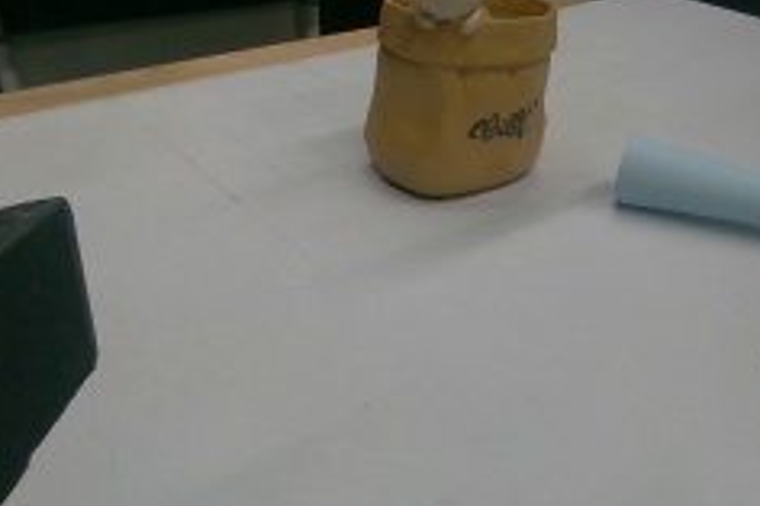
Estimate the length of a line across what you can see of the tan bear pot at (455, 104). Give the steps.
Actual size ≈ 7.4 cm
Edges: (377, 80), (544, 100)
Apparent size = √((544 − 377)² + (100 − 80)²) = 168 px
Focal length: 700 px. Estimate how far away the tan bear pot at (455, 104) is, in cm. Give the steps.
Depth = focal length × actual size / apparent size = 700 × 7.4 / 168 = 30.8 cm
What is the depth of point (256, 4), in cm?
179.8
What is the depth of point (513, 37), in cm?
28.3
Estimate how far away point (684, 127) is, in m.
0.398
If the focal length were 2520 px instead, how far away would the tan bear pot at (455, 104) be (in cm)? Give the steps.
Depth = focal length × actual size / apparent size = 2520 × 7.4 / 168 = 111.0 cm
